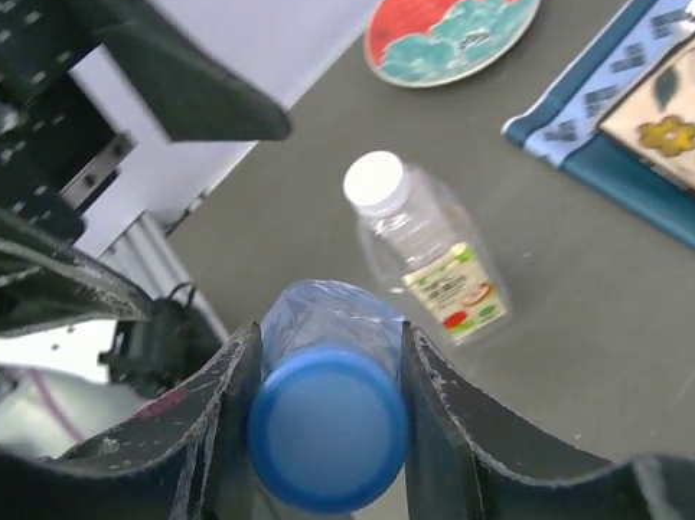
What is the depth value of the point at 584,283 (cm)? 49.8
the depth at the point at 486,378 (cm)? 50.4
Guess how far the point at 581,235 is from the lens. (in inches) 20.4
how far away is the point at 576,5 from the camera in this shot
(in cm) 63.0
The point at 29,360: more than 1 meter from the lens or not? no
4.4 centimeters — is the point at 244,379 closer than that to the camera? no
